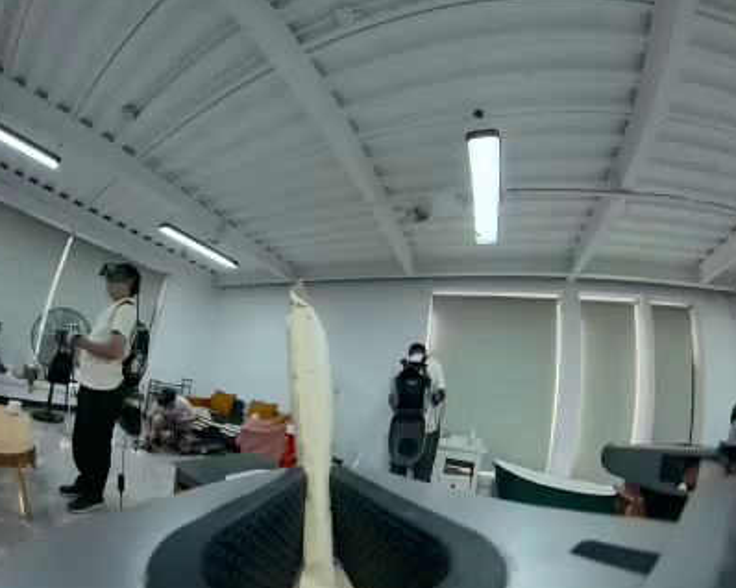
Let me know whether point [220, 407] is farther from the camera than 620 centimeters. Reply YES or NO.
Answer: NO.
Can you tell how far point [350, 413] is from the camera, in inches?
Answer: 134.2 inches, roughly.
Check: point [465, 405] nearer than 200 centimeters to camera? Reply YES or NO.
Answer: NO.
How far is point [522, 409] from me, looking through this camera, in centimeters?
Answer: 295.0 centimeters.
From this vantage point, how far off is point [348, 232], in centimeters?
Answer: Estimated at 323.4 centimeters.
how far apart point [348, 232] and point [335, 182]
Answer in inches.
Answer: The distance is about 33.4 inches.
